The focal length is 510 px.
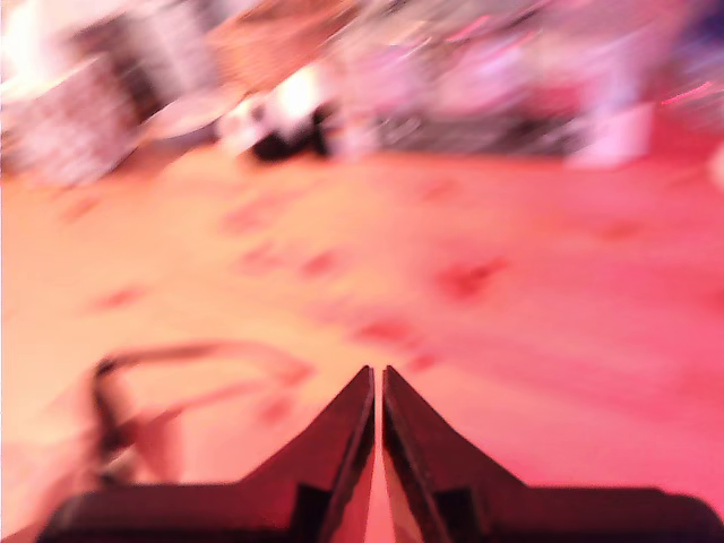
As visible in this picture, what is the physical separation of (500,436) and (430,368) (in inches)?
2.62

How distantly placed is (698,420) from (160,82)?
0.829 m

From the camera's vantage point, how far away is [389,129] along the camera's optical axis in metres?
0.555

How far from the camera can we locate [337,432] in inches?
3.72

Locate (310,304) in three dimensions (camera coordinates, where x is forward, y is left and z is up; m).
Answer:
(0.421, 0.049, -0.025)

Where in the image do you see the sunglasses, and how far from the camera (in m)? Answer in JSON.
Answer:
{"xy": [108, 414], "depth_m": 0.375}

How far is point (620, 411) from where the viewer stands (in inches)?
11.79

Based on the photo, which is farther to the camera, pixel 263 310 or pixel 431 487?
pixel 263 310

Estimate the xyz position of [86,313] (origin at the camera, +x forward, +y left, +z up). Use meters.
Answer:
(0.473, 0.260, -0.036)

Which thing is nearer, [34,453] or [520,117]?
[34,453]

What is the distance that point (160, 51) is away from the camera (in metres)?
0.774

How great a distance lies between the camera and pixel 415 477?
8.4 cm

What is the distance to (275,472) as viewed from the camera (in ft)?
0.267

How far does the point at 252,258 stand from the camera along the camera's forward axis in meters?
0.487

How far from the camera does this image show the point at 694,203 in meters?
0.420

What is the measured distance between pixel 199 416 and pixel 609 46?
43.4 centimetres

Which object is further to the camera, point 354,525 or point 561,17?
point 561,17

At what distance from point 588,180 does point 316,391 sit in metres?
0.316
